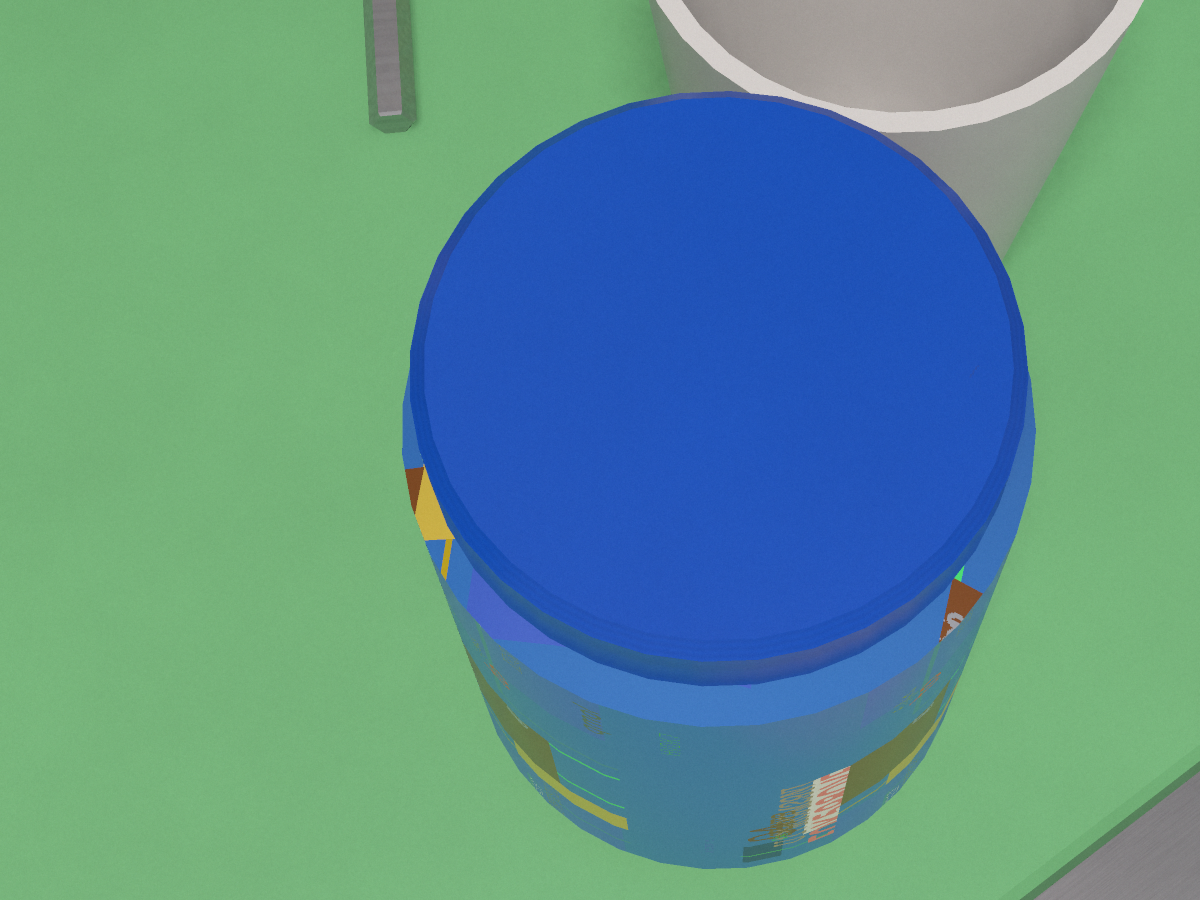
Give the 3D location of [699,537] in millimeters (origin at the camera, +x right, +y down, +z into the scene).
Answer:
(12, 10, 264)

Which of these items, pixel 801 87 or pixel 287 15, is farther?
pixel 287 15

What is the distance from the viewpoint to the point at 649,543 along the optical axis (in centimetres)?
26.4

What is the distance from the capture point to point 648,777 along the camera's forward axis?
1.011 feet

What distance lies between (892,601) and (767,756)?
41mm

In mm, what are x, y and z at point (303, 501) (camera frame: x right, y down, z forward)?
(-52, 9, 398)

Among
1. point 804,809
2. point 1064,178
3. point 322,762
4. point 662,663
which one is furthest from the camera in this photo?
point 1064,178

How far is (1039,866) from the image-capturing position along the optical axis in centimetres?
37.0

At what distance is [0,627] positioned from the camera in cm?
39.2

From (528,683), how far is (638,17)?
7.06 inches

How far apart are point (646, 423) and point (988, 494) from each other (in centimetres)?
4.1

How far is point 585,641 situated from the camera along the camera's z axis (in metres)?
0.266

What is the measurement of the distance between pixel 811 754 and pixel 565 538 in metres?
0.055

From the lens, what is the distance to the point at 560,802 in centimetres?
36.0

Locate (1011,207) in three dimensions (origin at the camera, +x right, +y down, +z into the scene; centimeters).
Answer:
(6.2, -3.6, 34.1)

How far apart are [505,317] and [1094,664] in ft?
0.496

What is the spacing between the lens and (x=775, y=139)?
282 mm

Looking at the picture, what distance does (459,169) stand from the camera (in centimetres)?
42.0

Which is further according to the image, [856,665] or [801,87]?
[801,87]

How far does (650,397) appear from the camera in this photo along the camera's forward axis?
27.1 centimetres

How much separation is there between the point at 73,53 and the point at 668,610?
22.3 cm

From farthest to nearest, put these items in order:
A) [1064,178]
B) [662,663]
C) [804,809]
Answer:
[1064,178] → [804,809] → [662,663]
